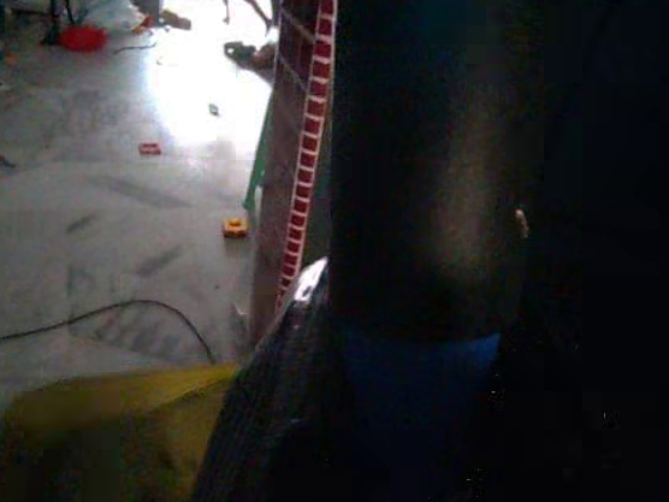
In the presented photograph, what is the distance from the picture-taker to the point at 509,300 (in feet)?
0.199

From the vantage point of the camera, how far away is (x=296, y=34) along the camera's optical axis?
54.4 centimetres

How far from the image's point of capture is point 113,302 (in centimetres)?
117.1

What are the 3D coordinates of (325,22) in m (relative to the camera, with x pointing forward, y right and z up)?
(0.460, -0.008, 0.215)

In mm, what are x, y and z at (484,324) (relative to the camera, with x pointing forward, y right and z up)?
(59, 18, -9)

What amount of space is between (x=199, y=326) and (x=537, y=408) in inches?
45.74

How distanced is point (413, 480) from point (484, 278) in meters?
0.031

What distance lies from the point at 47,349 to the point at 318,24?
3.004 ft

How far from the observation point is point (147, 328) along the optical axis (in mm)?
1129

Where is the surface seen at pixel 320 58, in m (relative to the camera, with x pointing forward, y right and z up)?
(0.480, -0.013, 0.189)

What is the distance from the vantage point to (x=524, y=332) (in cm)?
6.4

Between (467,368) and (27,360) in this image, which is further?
(27,360)

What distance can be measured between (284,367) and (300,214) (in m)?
0.529

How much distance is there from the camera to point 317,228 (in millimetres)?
598

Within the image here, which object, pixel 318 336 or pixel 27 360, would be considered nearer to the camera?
pixel 318 336

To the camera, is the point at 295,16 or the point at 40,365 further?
the point at 40,365

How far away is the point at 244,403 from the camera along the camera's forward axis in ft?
0.197

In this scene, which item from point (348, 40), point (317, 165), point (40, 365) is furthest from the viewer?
point (40, 365)

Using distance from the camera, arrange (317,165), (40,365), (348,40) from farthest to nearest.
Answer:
(40,365) > (317,165) > (348,40)

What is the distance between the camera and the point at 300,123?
53.4 cm

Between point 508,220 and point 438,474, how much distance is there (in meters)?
0.036

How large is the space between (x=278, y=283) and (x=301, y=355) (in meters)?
0.598

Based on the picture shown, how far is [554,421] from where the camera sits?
0.191 ft
